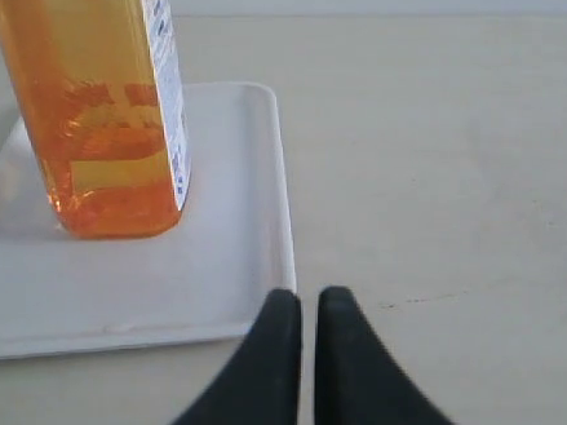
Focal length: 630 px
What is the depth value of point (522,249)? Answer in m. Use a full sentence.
From the lens, point (522,249) is about 0.376 meters away.
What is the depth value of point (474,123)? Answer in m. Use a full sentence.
From the lens, point (474,123) is about 0.485 meters away.
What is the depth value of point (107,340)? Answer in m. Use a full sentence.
From the lens, point (107,340) is about 0.335 meters away.
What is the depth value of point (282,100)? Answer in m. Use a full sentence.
From the lens, point (282,100) is about 0.523 meters away.
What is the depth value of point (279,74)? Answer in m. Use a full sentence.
From the lens, point (279,74) is about 0.556 meters away.
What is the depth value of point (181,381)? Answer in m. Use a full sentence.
From the lens, point (181,381) is about 0.321 meters away.
